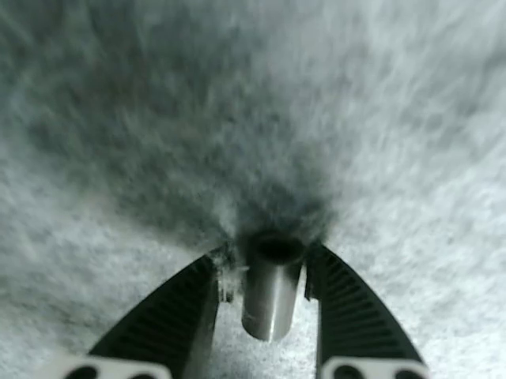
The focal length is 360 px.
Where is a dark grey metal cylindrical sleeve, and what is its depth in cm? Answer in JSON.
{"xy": [274, 256], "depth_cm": 10.8}
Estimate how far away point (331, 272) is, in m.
0.107
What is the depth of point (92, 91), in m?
0.095
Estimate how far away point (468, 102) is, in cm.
9.4
